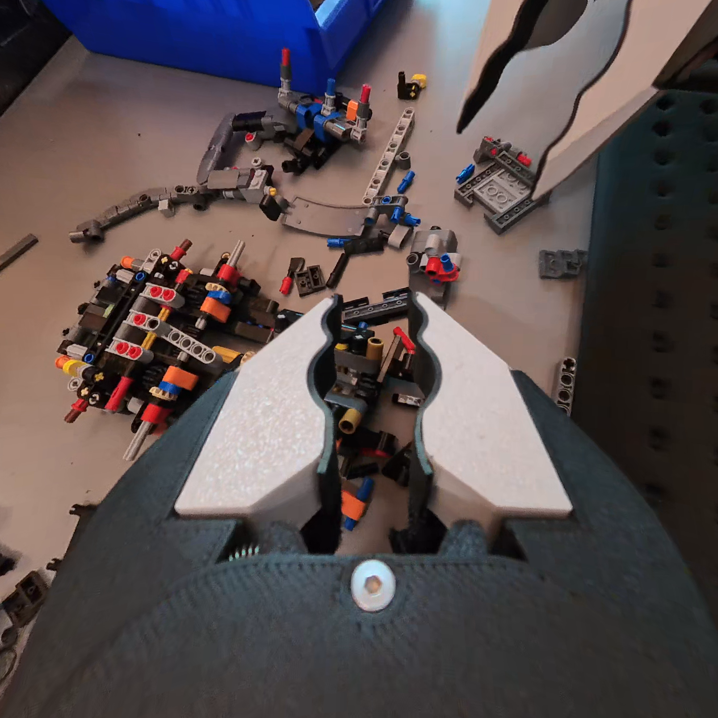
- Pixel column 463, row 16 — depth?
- 11 in
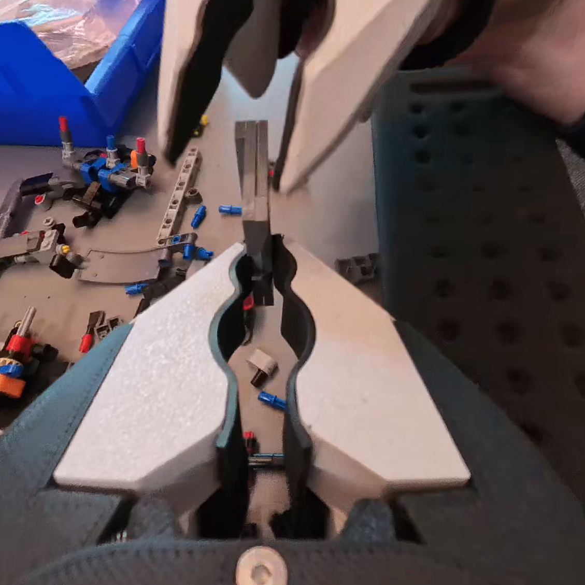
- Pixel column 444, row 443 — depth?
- 3 in
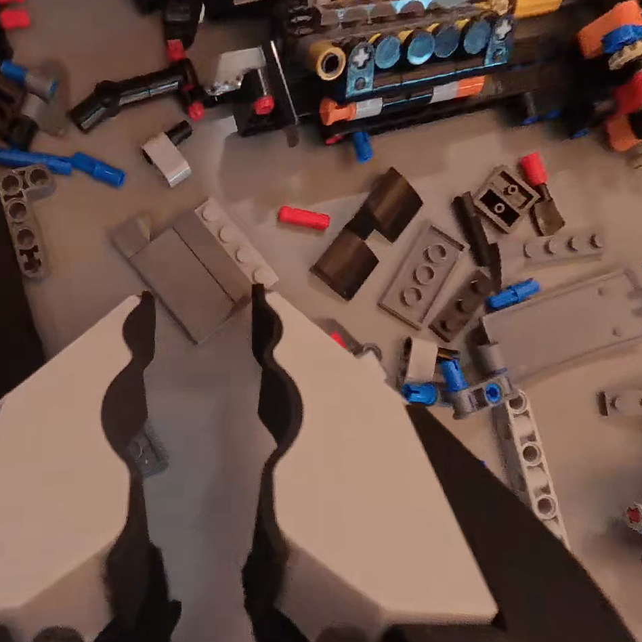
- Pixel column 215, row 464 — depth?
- 6 in
